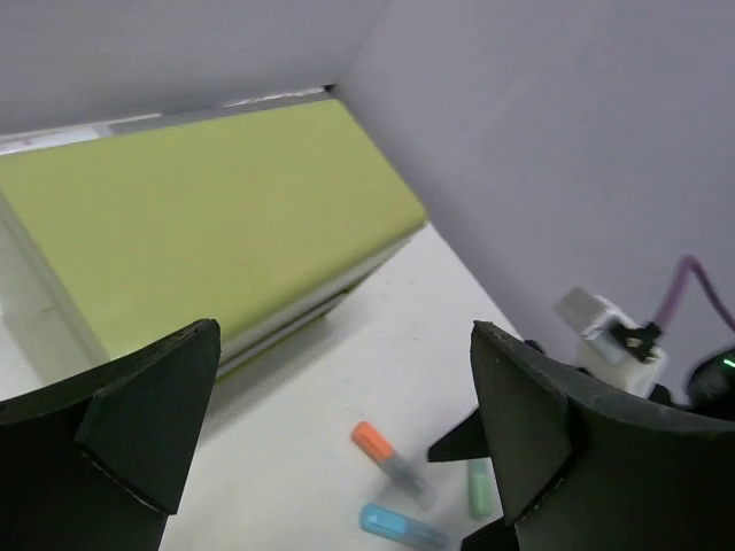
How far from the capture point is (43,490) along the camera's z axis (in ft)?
0.224

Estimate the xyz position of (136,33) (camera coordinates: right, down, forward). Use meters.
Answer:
(-0.231, -0.255, 0.462)

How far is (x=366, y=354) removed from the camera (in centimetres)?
55.0

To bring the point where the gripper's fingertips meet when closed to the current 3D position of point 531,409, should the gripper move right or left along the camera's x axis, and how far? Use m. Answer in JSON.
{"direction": "right", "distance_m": 0.042}

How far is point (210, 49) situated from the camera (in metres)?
0.550

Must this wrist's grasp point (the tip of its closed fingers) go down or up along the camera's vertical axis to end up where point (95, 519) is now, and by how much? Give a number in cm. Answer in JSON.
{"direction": "down", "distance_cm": 2.7}

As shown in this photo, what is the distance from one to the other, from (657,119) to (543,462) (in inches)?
23.70

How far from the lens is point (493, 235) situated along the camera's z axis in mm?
734

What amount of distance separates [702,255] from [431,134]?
0.414 m

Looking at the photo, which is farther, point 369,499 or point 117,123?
point 117,123

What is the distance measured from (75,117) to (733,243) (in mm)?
786

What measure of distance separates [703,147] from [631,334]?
40.0cm

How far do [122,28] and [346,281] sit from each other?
13.67 inches

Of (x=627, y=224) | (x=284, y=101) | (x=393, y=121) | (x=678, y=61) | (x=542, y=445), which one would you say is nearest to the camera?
(x=542, y=445)

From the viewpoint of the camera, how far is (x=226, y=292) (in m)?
0.258

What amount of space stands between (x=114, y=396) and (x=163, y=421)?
2.5 centimetres

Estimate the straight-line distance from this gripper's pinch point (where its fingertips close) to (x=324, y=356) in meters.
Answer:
0.376

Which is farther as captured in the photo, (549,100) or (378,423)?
(549,100)

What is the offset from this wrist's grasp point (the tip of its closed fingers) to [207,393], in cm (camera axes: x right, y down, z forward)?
(-4.2, 1.8, -1.0)

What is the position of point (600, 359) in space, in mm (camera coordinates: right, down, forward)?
(149, 49, 277)

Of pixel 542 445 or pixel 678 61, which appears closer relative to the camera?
pixel 542 445

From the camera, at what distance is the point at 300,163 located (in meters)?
0.341

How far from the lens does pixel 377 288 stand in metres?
0.611

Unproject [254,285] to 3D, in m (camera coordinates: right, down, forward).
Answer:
(-0.063, 0.003, 0.271)

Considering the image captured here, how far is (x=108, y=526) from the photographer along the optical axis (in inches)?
3.40

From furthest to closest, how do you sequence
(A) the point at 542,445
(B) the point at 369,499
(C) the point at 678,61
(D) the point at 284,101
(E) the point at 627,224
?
(D) the point at 284,101
(E) the point at 627,224
(C) the point at 678,61
(B) the point at 369,499
(A) the point at 542,445

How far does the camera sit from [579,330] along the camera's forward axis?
0.275 meters
